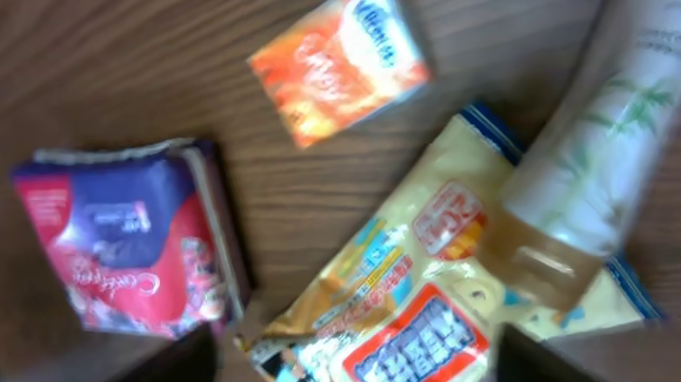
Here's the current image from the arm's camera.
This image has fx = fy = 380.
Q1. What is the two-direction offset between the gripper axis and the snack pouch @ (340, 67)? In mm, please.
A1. 7 left; 55 up

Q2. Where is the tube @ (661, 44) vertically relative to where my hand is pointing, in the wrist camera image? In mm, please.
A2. 67 up

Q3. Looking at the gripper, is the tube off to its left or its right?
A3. right

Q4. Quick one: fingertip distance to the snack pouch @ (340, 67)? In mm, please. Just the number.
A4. 124

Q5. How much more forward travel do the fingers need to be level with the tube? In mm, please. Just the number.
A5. 55

